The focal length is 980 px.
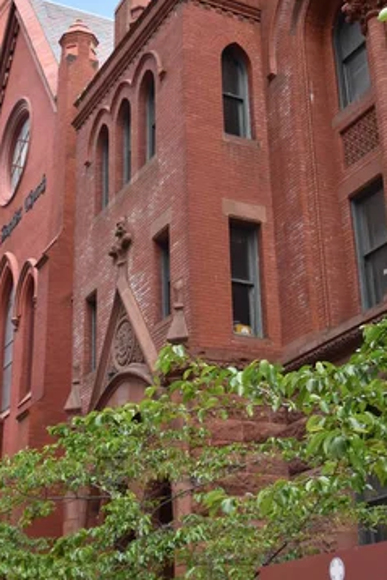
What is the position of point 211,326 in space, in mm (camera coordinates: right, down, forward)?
(286, 580, 15709)

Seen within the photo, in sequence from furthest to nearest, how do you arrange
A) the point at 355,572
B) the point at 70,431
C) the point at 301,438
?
the point at 301,438 > the point at 70,431 > the point at 355,572

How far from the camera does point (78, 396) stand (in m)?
19.7

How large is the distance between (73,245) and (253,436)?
32.0ft

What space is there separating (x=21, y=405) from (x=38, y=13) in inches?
653

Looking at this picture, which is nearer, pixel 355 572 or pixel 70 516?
pixel 355 572

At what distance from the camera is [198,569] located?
981 cm

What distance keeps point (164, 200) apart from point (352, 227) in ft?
11.5

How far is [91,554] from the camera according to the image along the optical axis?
10.5 m

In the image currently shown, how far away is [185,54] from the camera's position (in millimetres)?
17625

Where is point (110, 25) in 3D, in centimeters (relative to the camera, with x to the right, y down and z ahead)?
(-348, -1114, 4073)

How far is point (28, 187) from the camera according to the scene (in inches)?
1132

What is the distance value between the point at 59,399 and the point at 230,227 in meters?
7.43

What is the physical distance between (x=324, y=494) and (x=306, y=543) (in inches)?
121

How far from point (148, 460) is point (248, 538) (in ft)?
5.90

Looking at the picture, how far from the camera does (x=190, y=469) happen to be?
11318 mm

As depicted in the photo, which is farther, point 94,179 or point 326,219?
point 94,179

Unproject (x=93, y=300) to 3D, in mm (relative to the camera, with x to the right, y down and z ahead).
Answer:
(-2106, 217, 20625)

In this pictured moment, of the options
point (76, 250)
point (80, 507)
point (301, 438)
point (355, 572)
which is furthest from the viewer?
point (76, 250)

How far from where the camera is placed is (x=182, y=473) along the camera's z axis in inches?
447

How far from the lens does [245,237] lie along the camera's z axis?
56.7 ft

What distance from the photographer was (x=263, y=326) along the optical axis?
16.5 metres

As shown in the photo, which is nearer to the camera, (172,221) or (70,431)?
(70,431)
